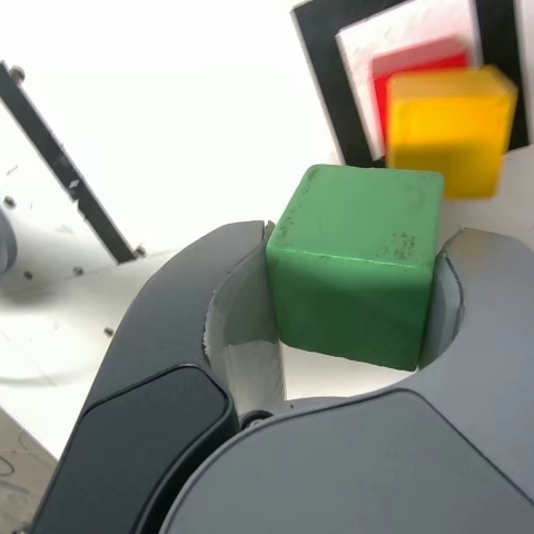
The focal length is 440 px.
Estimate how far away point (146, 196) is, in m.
0.295
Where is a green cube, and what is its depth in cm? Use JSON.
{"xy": [358, 261], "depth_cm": 9.8}
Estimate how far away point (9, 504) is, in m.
2.688
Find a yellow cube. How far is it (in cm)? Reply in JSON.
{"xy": [450, 129], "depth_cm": 15.3}
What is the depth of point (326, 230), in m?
0.106
